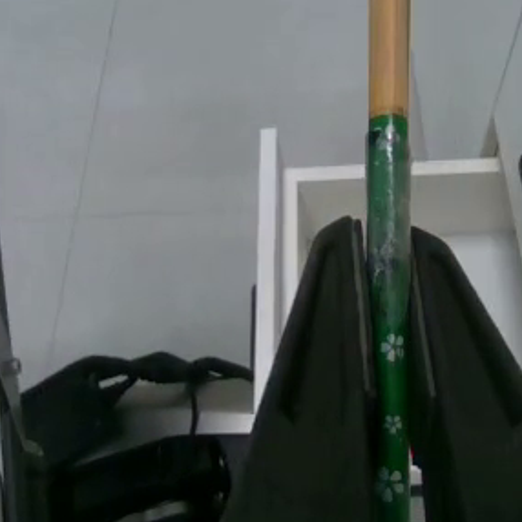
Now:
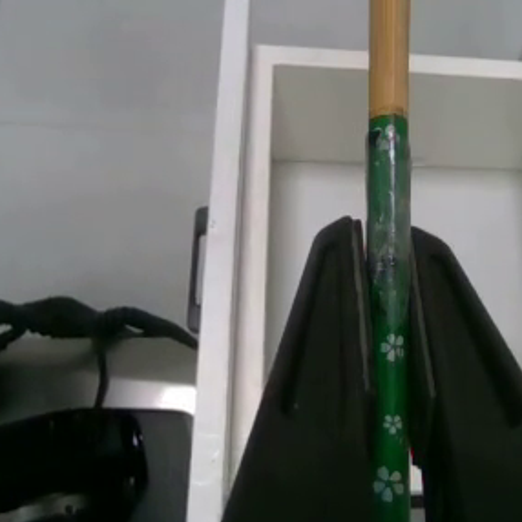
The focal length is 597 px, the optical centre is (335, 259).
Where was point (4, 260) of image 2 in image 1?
[113, 323]
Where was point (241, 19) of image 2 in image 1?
[272, 155]
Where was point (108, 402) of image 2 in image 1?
[199, 430]
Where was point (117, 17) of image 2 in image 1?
[188, 117]
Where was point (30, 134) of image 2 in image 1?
[126, 220]
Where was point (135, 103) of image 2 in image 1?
[207, 187]
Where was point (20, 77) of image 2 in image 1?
[116, 175]
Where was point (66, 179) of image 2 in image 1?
[156, 255]
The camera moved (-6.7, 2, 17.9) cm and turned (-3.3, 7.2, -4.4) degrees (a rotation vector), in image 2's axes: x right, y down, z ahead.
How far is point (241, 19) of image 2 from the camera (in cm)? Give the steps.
In image 1: (272, 155)
Lens distortion: small
Corrected for the turn = (272, 155) rotated by (3.3, -7.2, 4.4) degrees = (203, 109)
Parallax in y = 109 - 19 = 90 px
Pixels from centre = 109 - 259 = -150 px
Depth = (focal length * move down - pixels from centre * move ahead) / parallax = (597 * 2 - (-150) * 17.9) / 90 = (1194 - (-2685)) / 90 = 3879 / 90 = 43.1 cm
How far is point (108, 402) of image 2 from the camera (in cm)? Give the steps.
In image 1: (199, 430)
Lens distortion: small
Corrected for the turn = (199, 430) rotated by (3.3, -7.2, 4.4) degrees = (108, 385)
Parallax in y = 385 - 402 = -17 px
Pixels from centre = 385 - 259 = 126 px
Depth = (focal length * move down - pixels from centre * move ahead) / parallax = (597 * 2 - 126 * 17.9) / (-17) = (1194 - 2255.4) / (-17) = -1061.4 / (-17) = 62.4 cm
